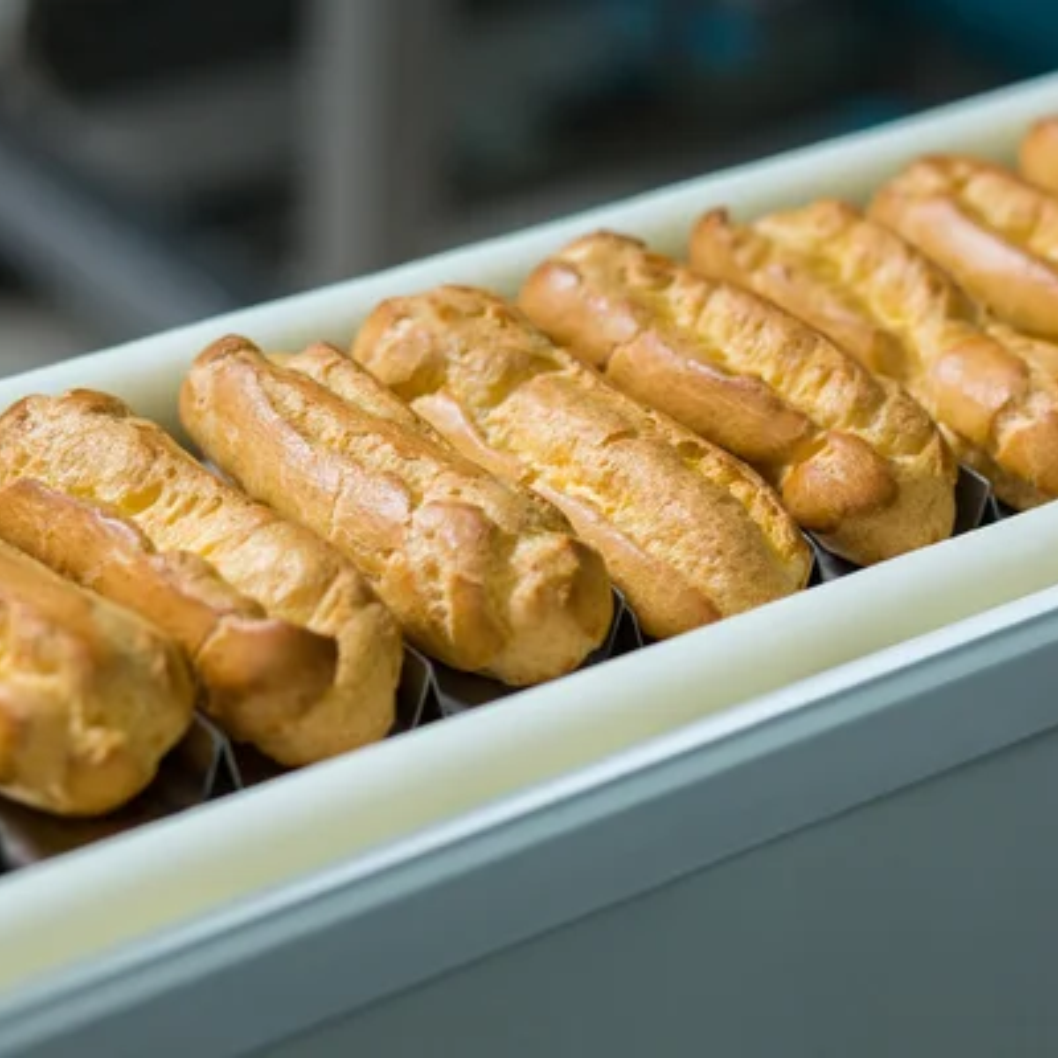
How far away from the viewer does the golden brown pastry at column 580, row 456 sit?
About 846 millimetres.
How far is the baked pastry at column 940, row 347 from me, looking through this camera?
About 906 millimetres.
